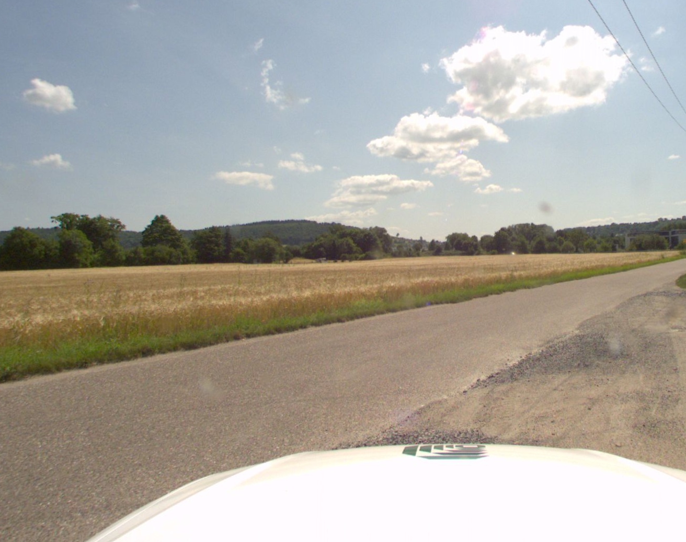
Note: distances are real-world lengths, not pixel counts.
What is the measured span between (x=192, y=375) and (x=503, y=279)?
1628 cm

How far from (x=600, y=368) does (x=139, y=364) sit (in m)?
6.09

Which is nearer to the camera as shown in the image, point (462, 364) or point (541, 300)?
point (462, 364)

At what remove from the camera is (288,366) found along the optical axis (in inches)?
270

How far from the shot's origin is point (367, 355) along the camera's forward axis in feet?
23.9

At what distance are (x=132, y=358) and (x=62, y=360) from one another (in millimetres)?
826

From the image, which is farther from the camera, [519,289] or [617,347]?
[519,289]

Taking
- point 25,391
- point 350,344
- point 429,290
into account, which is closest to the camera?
point 25,391

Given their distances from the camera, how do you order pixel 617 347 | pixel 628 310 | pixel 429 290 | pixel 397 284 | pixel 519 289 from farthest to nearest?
pixel 519 289 → pixel 429 290 → pixel 397 284 → pixel 628 310 → pixel 617 347

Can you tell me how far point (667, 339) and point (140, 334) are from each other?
8.88 metres

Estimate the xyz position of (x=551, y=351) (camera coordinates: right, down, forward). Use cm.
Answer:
(306, 117, 699)

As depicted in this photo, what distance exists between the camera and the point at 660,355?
6.13m

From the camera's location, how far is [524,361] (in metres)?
6.61

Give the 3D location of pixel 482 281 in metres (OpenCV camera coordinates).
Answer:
(5.61, 0.42, 19.35)

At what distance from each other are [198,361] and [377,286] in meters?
8.14

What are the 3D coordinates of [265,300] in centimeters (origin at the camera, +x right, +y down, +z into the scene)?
(-158, 63, 1182)

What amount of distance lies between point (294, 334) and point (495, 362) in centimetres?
422

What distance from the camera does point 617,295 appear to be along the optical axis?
14464 millimetres

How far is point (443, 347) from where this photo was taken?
7.71 metres

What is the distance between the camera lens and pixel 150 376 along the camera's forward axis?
684 centimetres

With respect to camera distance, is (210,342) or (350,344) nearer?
(350,344)

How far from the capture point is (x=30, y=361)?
722 cm

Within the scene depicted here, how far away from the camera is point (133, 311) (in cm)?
991
